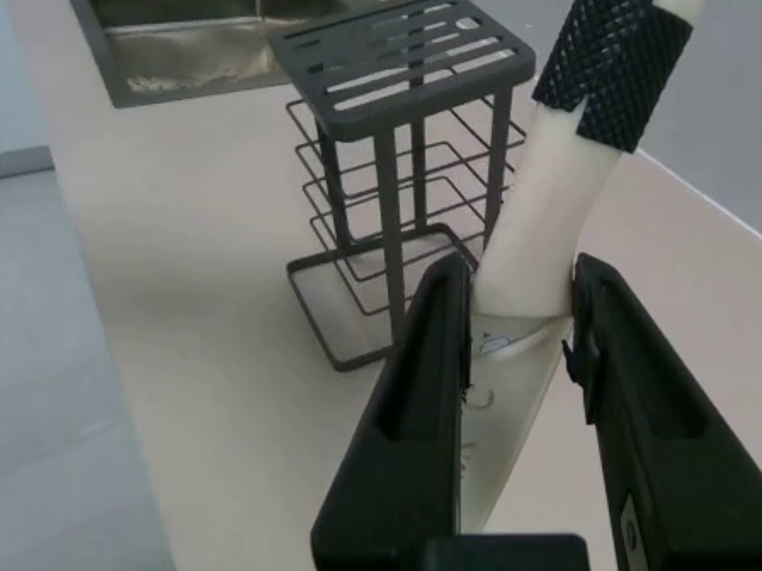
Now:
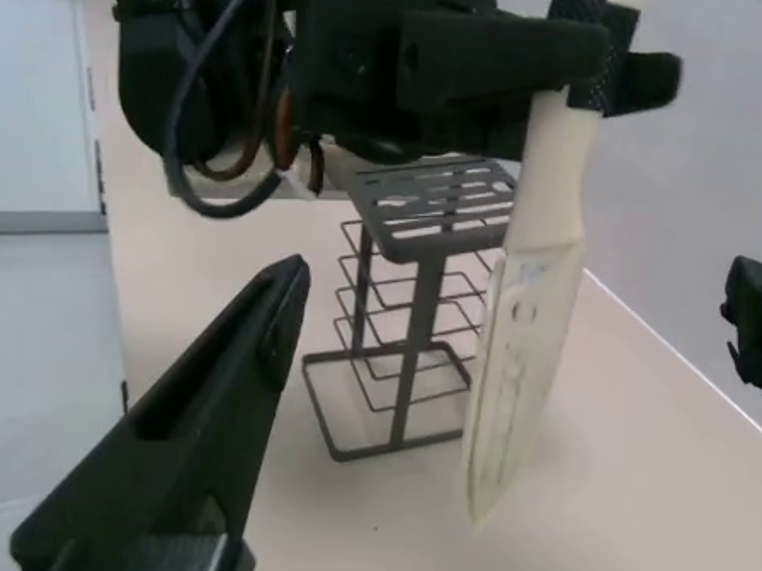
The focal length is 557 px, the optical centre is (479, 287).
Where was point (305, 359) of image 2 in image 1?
[289, 267]
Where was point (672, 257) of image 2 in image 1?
[684, 89]
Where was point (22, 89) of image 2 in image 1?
out of view
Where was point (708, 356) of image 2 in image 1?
[733, 196]
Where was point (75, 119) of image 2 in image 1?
[3, 37]
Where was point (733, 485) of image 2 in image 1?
out of view
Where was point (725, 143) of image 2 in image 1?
out of view
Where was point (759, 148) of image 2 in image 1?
out of view
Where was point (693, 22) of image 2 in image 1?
out of view
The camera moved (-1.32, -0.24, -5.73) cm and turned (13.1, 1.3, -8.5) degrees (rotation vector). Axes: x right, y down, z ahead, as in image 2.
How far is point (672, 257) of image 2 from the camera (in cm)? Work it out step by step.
In image 1: (684, 89)
Lens distortion: small
Corrected for the turn = (684, 89) rotated by (-13.1, -1.3, 8.5) degrees = (677, 254)
Parallax in x = 677 - 672 = 5 px, too small to triangulate
Estimated depth ~ 67.9 cm
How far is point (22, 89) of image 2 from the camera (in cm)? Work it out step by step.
In image 1: out of view, so can't triangulate
Estimated depth ~ 142.5 cm
